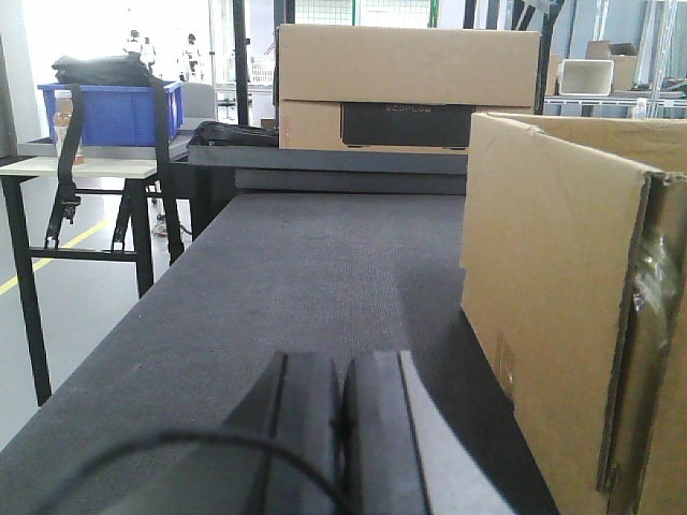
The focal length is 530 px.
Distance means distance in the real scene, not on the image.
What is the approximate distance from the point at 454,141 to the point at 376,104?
18.5cm

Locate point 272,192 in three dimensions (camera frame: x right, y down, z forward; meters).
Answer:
(-0.123, -0.084, 1.103)

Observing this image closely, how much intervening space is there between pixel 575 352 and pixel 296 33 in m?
0.904

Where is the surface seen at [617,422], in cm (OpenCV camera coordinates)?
(12.4, 8.2, 23.0)

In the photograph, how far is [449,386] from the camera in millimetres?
417

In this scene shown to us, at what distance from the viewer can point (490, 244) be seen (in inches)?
16.81

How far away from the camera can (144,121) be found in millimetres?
1693

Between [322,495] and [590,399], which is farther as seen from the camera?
[590,399]

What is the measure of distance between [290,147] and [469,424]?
800mm

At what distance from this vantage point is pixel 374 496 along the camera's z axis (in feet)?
0.218

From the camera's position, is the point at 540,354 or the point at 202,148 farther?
the point at 202,148

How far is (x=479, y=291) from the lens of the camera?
0.474 m

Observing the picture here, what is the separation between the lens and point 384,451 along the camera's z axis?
74 mm

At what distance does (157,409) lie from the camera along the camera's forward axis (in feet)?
1.281

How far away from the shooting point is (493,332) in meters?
0.430

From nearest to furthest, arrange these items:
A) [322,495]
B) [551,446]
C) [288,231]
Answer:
[322,495] → [551,446] → [288,231]

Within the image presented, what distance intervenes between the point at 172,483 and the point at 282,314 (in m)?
0.474

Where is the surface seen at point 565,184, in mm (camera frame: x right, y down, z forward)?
(120, -25, 274)

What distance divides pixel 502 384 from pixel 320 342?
16.1 cm

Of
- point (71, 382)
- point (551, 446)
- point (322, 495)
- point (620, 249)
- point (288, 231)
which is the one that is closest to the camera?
point (322, 495)

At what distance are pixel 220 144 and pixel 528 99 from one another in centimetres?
87.4

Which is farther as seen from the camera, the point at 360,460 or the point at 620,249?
the point at 620,249

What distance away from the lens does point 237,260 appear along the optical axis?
69.9 cm
